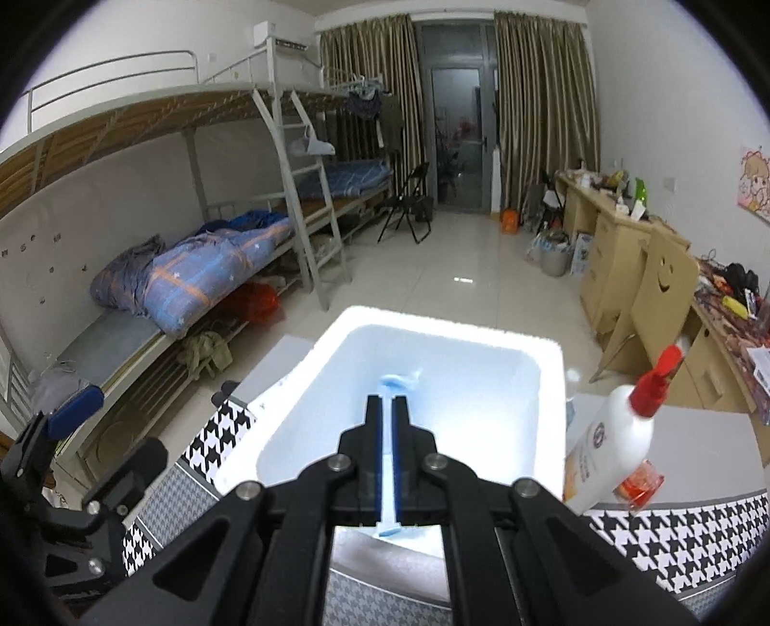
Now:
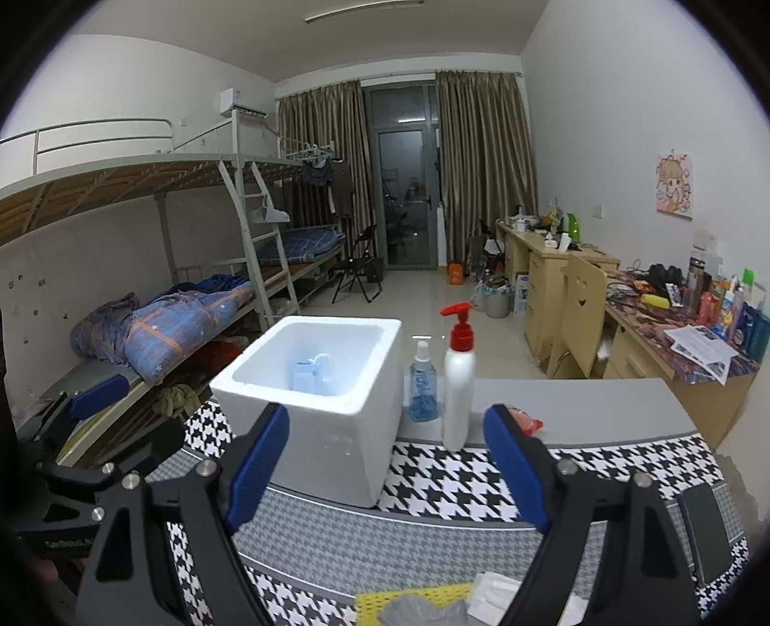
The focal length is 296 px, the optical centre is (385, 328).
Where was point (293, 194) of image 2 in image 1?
[338, 126]
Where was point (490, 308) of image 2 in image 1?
[546, 264]
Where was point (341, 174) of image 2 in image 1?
[390, 107]
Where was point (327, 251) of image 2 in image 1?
[374, 187]
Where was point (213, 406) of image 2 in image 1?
[232, 411]
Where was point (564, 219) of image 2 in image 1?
[631, 183]
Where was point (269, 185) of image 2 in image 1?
[311, 116]
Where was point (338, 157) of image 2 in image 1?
[387, 90]
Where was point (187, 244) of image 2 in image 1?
[219, 180]
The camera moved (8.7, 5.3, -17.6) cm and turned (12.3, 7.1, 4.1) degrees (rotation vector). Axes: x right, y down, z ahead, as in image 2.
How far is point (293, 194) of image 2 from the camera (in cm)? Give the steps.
Match in image 1: (338, 126)
Lens distortion: too large to triangulate
Depth ≈ 366.2 cm
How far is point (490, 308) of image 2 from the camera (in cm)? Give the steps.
Match in image 1: (546, 264)
Lens distortion: too large to triangulate
Depth ≈ 246.0 cm
